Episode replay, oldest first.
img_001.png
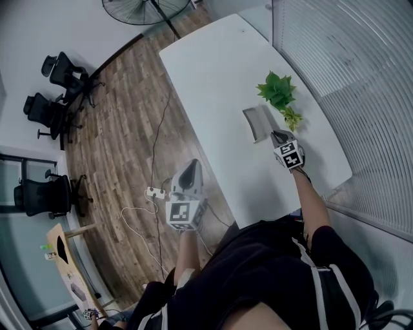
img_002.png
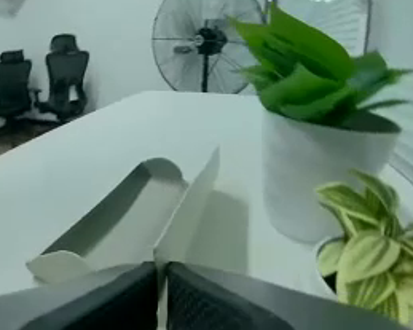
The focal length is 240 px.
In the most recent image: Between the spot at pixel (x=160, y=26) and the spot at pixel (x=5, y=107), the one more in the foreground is the spot at pixel (x=160, y=26).
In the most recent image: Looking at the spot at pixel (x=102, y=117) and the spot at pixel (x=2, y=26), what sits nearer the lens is the spot at pixel (x=102, y=117).
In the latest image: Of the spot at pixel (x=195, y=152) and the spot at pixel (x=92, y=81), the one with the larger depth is the spot at pixel (x=92, y=81).
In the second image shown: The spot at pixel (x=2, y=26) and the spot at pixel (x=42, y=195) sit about 3.65 m from each other.
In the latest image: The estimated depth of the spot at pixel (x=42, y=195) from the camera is 0.30 m.
